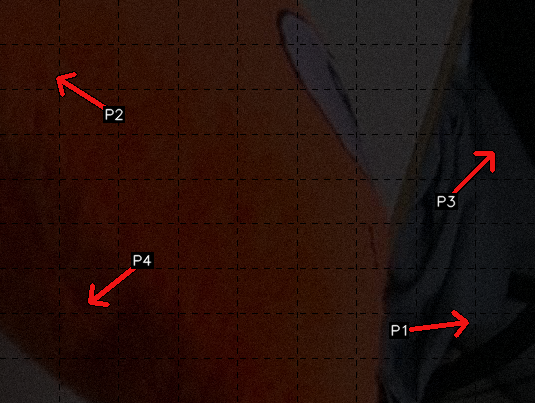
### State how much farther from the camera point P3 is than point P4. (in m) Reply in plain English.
Estimated 0.92 metres.

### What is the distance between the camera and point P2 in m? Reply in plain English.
It's roughly 0.06 metres from the lens.

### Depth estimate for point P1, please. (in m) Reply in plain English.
It's 0.87 metres away.

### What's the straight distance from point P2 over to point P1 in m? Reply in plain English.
It comes to 0.85 metres.

